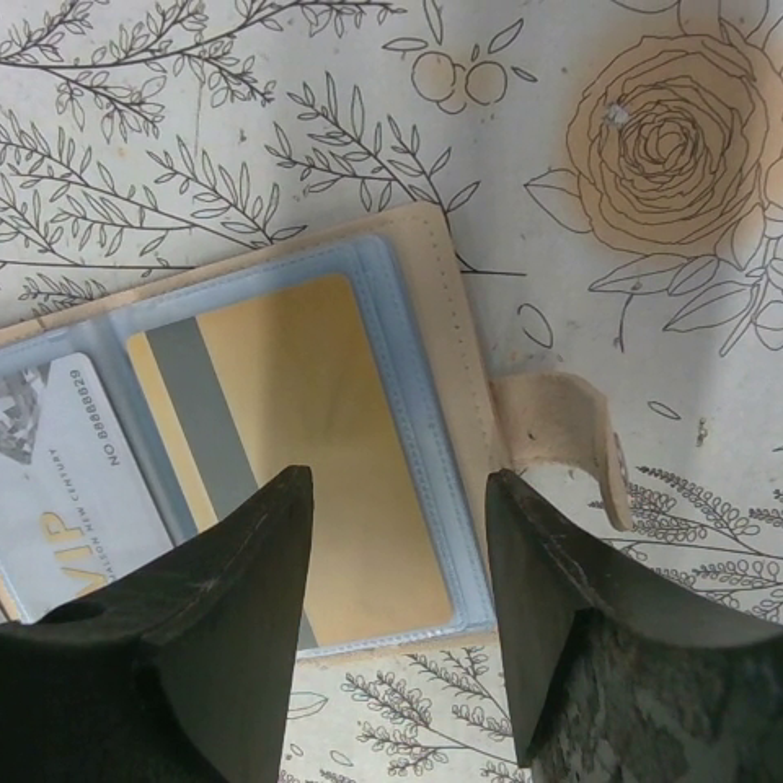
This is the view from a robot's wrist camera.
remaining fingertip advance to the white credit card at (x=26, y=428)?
2.4cm.
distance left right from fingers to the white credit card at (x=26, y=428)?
9.2cm to the left.
